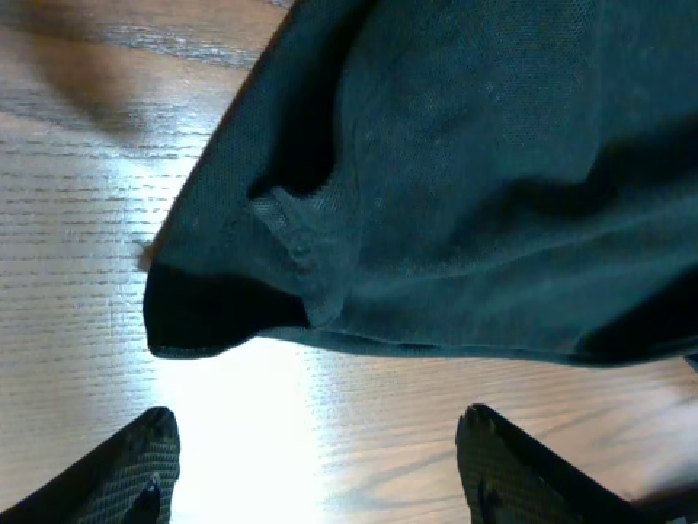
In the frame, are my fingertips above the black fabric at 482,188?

No.

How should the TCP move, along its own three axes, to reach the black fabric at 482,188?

0.054 meters to the right, 0.026 meters up and 0.079 meters forward from the fingertips.

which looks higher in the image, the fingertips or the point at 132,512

In the image, the fingertips appear higher than the point at 132,512.

